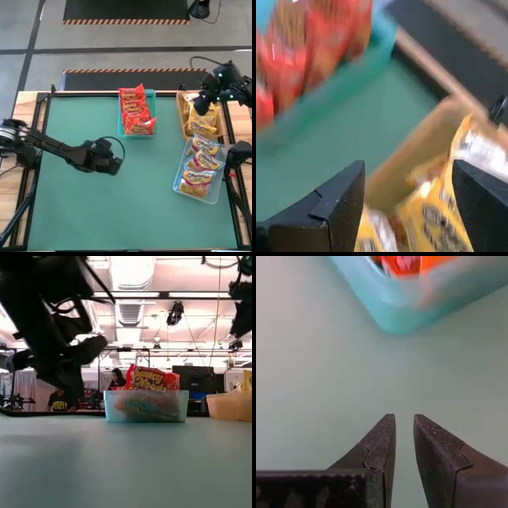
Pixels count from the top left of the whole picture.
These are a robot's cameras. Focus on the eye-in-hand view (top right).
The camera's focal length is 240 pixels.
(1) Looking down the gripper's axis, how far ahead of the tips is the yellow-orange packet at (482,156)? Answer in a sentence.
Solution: The gripper's remaining advance to be level with the yellow-orange packet at (482,156) is 13.1 cm.
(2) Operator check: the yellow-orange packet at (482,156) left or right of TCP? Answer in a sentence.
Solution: The yellow-orange packet at (482,156) is positioned to the gripper's right.
